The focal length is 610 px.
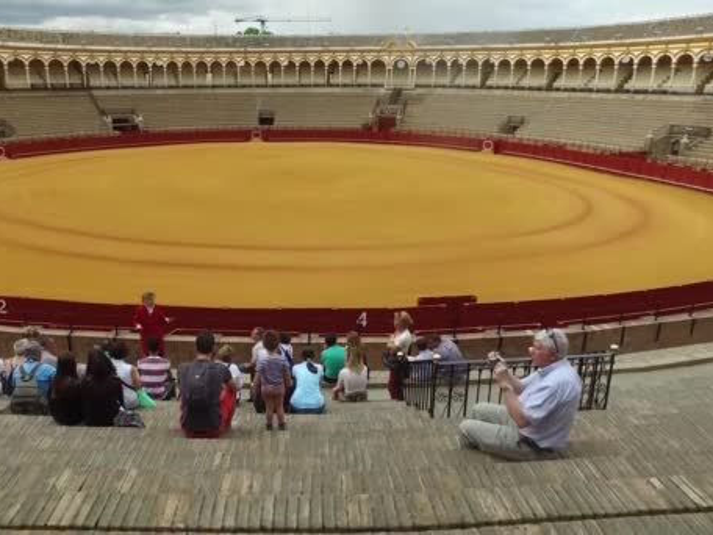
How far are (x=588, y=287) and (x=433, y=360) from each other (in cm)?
975

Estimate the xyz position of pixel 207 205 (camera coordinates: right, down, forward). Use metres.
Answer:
(-6.29, -2.60, 25.17)

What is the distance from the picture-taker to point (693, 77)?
4992 cm

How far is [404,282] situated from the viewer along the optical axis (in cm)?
1668

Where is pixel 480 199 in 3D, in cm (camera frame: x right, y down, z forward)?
(562, -310, 2800)

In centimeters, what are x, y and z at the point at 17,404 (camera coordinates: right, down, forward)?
(-409, 165, 709)

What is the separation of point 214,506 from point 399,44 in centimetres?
7302

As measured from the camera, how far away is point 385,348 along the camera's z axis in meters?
12.2

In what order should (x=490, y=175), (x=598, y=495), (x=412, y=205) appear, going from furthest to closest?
1. (x=490, y=175)
2. (x=412, y=205)
3. (x=598, y=495)

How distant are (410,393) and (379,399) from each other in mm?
653

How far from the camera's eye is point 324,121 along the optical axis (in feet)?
199

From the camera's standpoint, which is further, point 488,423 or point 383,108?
point 383,108

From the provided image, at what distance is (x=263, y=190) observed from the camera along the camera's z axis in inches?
1145

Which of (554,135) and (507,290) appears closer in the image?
(507,290)

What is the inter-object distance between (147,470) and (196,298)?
11.1 m

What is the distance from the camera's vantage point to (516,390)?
5.50 metres

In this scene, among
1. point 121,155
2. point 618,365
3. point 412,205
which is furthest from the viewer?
point 121,155

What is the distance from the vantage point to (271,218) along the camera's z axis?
76.5ft

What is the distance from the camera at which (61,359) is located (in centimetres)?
596

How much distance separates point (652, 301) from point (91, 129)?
51.0 meters

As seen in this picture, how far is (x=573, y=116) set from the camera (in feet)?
168

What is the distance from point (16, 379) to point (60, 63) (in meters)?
64.5
